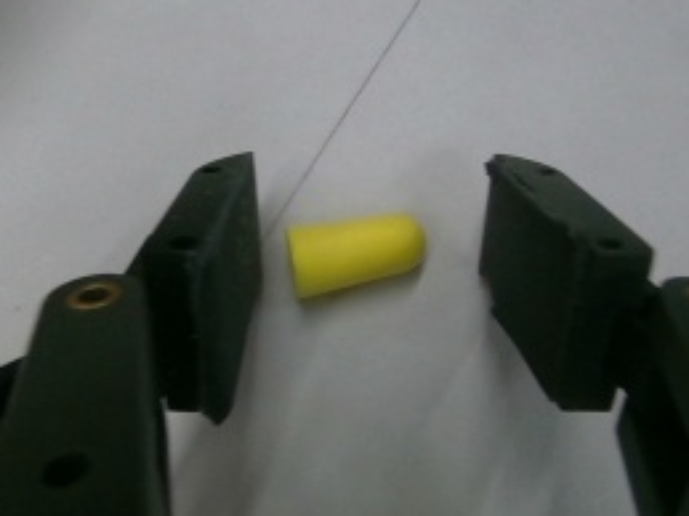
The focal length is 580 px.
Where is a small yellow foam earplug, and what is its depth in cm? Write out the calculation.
Location: (355, 251)
Endpoints: (294, 263), (423, 243)
Apparent size = sqrt((423 - 294)^2 + (263 - 243)^2) = 131 px
Physical size ≈ 2.3 cm
Distance from the camera = focal length * physical size / apparent size = 580 * 2.3 / 131 = 10.2 cm
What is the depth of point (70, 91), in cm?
11.8
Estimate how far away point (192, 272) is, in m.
0.068
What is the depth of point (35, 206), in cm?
11.0
